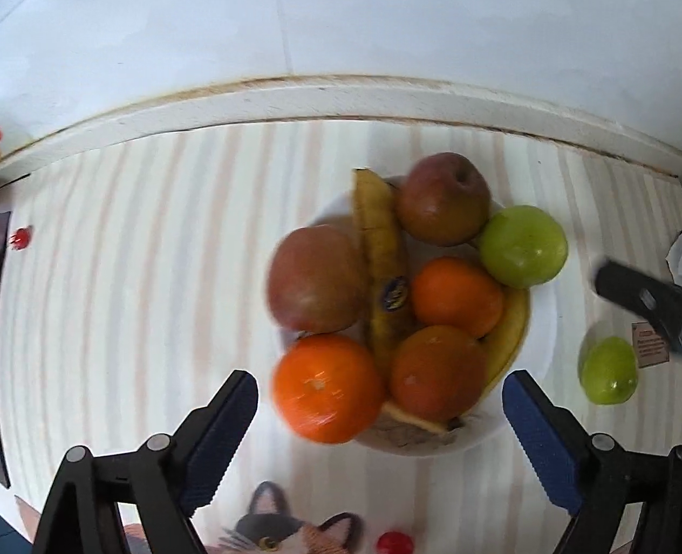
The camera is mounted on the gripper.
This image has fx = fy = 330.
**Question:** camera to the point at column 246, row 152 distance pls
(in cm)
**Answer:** 29

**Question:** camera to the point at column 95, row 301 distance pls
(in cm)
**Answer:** 26

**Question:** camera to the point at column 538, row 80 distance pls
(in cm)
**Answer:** 23

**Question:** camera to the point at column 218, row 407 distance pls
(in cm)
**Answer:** 9

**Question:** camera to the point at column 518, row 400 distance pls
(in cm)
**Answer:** 9

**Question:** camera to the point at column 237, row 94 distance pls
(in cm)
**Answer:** 26

